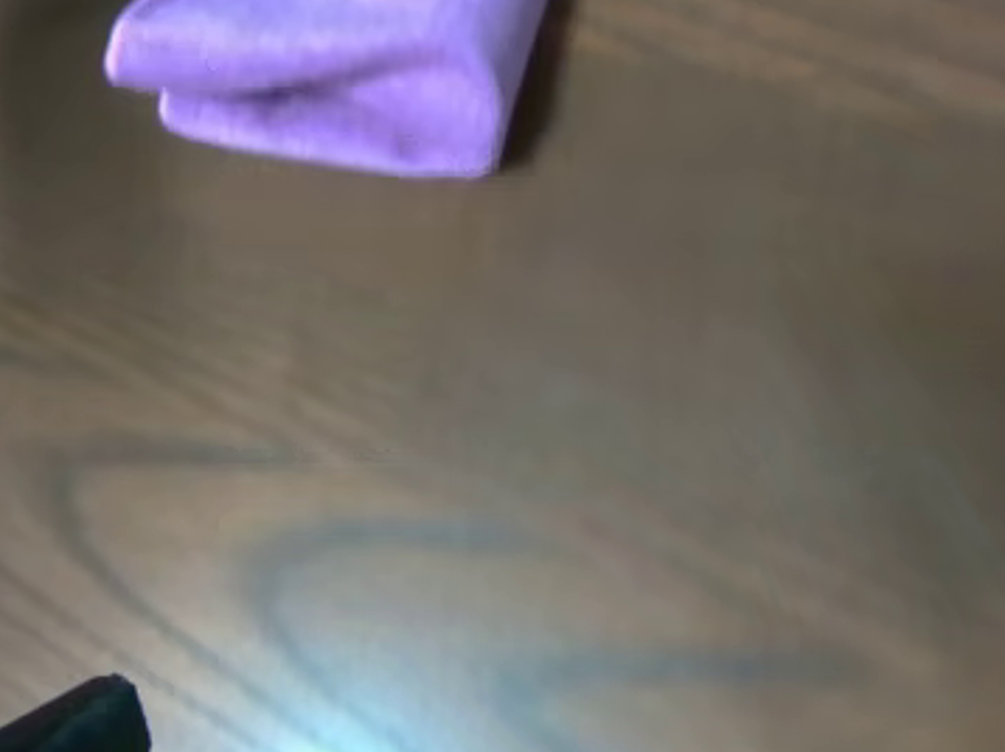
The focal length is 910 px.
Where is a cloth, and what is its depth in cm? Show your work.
Pixel: (327, 32)
Opposite edges: (110, 42), (531, 42)
Apparent size = 531 - 110 = 421 px
Physical size ≈ 14.9 cm
Distance = focal length · physical size / apparent size = 910 · 14.9 / 421 = 32.2 cm
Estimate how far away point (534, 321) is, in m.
0.32
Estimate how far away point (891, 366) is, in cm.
28.6
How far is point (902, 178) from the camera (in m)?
0.30
